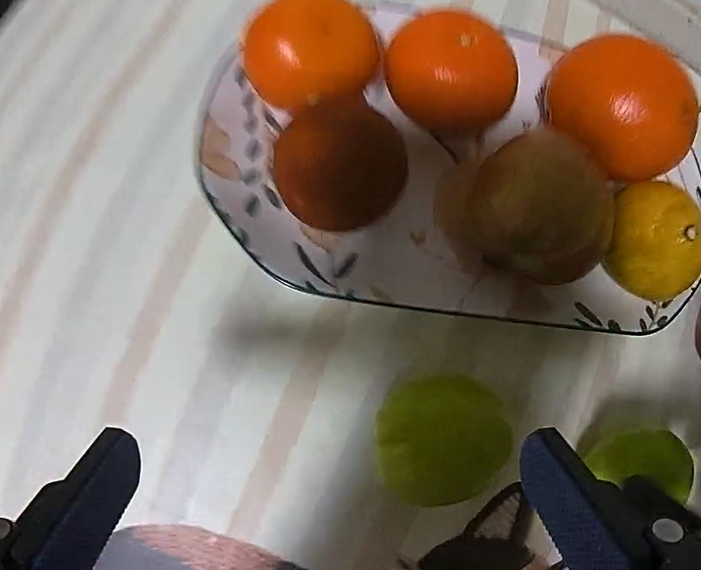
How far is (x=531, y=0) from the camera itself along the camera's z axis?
26.0 cm

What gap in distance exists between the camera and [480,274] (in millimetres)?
210

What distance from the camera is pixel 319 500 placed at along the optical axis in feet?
0.652

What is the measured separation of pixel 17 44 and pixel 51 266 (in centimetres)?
17.5

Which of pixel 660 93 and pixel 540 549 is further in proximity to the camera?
pixel 540 549

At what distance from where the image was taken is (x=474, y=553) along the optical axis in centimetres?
19.9

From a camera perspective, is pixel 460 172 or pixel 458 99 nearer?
pixel 458 99

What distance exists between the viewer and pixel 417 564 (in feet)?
0.643

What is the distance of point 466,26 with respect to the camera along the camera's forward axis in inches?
7.17

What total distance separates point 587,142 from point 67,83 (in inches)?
11.31

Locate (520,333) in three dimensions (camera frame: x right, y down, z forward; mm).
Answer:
(84, 23, 220)

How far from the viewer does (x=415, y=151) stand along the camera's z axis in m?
0.224

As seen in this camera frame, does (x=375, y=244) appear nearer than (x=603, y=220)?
No

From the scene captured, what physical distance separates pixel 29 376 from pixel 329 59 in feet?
0.696

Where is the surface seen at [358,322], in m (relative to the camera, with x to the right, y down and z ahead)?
(0.004, 0.017, 0.214)

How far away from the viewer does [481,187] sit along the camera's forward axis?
177 mm

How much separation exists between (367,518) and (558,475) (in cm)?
13.8

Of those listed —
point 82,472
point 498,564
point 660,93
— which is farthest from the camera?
point 498,564

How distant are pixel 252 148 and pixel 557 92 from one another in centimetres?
14.9

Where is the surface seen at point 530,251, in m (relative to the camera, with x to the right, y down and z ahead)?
(0.071, -0.013, 0.173)

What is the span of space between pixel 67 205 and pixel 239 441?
0.502 ft

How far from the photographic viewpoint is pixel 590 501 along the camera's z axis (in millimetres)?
72

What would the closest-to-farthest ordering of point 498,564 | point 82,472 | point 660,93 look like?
point 82,472 → point 660,93 → point 498,564
